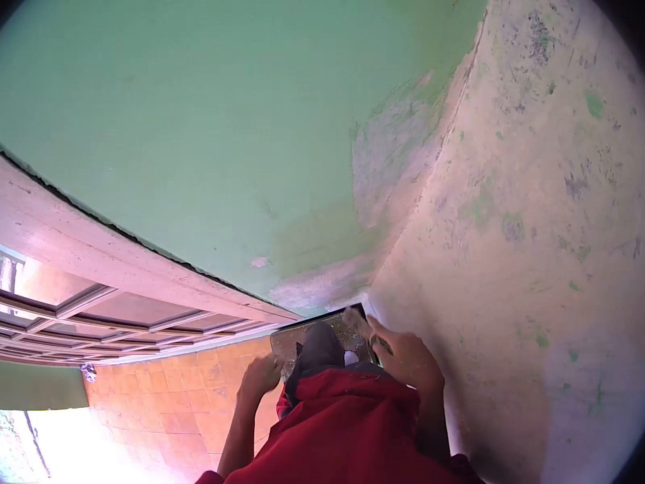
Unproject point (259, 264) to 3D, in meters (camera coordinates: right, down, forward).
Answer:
(-0.094, 0.033, 0.362)

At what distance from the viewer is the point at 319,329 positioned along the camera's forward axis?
0.85 meters

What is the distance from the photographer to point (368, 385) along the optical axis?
44.6 cm

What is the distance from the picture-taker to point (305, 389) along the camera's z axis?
45.9 centimetres

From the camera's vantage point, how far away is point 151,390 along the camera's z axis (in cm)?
139.9

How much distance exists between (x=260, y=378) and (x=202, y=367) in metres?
1.52

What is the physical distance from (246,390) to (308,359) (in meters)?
0.26

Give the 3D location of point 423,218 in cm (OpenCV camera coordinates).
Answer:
(14.0, -3.3, 32.2)

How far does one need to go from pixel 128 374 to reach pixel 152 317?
182.2cm

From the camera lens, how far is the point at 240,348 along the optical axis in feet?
5.23

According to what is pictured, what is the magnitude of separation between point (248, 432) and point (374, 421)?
0.756ft

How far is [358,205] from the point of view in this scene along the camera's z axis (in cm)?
28.6

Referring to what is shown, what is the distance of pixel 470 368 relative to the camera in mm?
269

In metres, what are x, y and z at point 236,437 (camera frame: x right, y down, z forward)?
(-0.150, 0.349, 0.321)

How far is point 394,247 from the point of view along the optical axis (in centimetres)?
49.4

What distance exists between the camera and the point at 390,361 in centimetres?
35.4

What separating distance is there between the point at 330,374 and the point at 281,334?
878 mm
